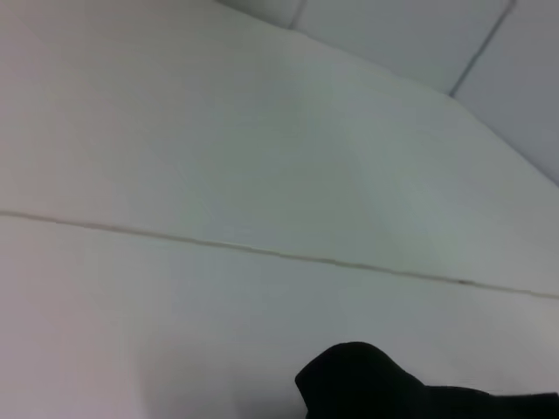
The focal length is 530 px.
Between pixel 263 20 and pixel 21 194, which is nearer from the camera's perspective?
pixel 21 194

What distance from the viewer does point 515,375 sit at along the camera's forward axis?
34.2cm

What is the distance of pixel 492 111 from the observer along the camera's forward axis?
3.098ft

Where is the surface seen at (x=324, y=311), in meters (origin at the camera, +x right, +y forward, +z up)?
(0.029, 0.302, -0.056)

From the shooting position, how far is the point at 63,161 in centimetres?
30.1

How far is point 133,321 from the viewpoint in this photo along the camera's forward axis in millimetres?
233

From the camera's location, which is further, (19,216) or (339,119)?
(339,119)

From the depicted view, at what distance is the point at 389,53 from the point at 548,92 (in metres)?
0.263

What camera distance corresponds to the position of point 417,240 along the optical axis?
1.432ft

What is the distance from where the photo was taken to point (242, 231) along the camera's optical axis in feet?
1.075

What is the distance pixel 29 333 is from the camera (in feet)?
0.676

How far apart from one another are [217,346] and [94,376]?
0.191ft

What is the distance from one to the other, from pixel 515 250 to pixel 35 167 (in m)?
0.439

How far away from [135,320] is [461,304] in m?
0.247

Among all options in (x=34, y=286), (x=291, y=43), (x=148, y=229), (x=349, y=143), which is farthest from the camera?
(x=291, y=43)

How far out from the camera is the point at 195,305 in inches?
10.16

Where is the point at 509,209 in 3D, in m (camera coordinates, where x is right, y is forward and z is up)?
(0.272, 0.618, 0.002)
